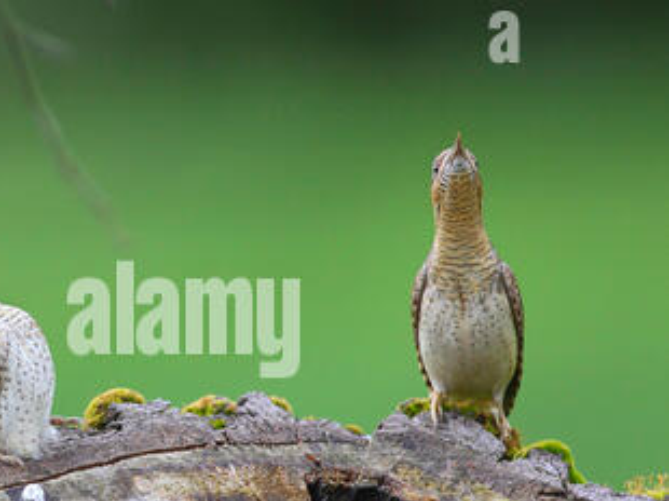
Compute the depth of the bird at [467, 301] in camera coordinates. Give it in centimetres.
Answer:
about 96.8 cm
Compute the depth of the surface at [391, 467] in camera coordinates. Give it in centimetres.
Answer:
about 85.1 cm
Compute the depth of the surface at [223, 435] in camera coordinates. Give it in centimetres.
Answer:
about 86.6 cm
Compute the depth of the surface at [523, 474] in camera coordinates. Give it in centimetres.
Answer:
about 84.7 cm
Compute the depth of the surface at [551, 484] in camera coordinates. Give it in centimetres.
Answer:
about 83.7 cm
